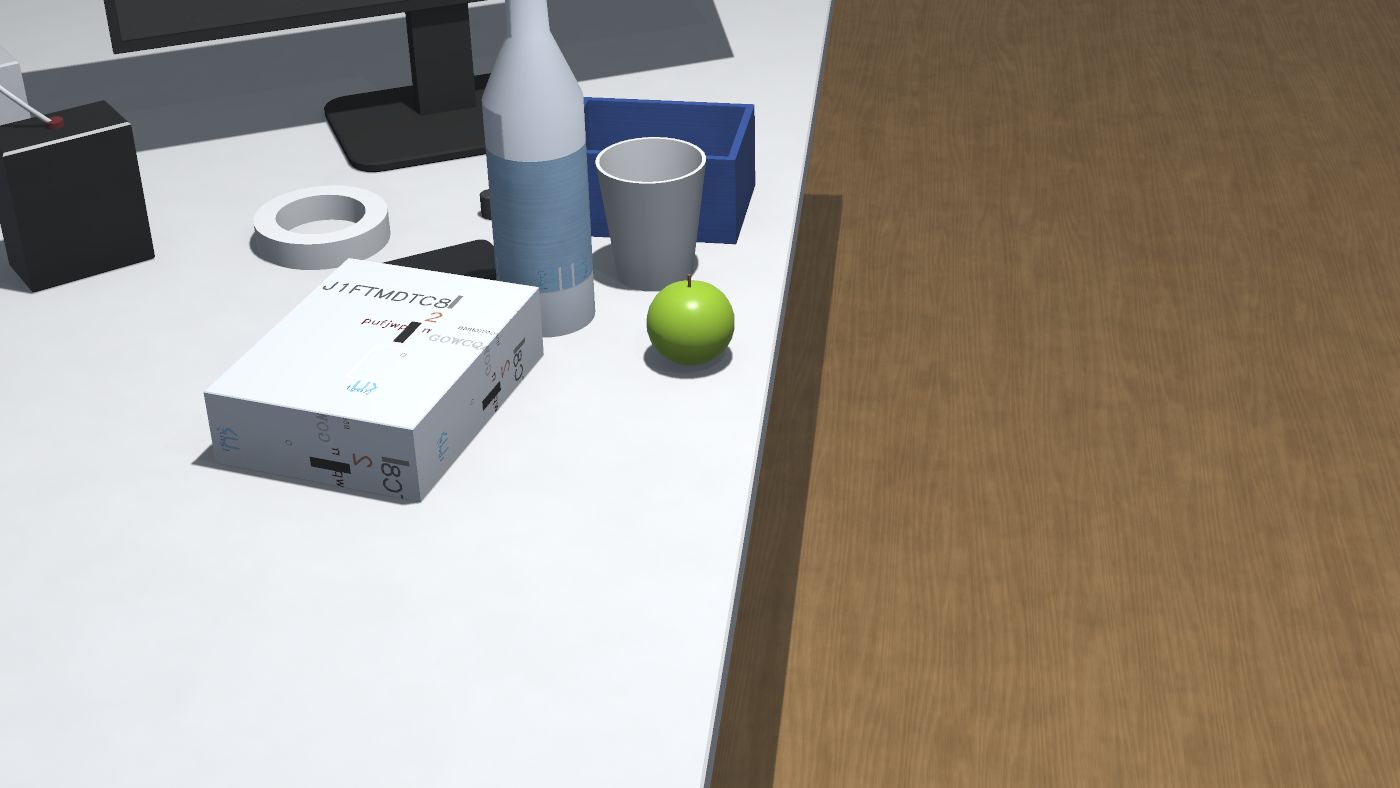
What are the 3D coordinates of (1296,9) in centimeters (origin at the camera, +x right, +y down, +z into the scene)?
(135.4, -87.3, 460.9)

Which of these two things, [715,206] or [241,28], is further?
[241,28]

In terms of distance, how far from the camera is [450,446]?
1423 mm

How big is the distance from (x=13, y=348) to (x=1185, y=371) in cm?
211.9

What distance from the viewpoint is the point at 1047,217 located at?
373.4 centimetres

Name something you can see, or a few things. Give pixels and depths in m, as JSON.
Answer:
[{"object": "monitor", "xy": [355, 120], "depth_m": 1.932}, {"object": "cup", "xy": [652, 209], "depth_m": 1.596}]

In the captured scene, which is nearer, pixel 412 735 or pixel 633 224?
pixel 412 735

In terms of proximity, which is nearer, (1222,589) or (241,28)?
(241,28)

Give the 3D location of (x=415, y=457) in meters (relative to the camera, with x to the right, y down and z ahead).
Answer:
(-0.192, 0.043, 1.373)

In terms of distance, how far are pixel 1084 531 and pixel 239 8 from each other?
1.529 metres

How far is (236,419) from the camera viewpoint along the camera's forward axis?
141.2 cm

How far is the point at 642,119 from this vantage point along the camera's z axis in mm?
1790

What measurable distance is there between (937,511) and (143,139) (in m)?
1.389

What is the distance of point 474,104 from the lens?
6.402 ft

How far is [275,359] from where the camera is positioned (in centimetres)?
144.5

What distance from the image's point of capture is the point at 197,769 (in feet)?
3.818

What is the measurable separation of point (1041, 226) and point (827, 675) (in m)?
1.354

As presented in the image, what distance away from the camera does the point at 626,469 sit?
1422mm
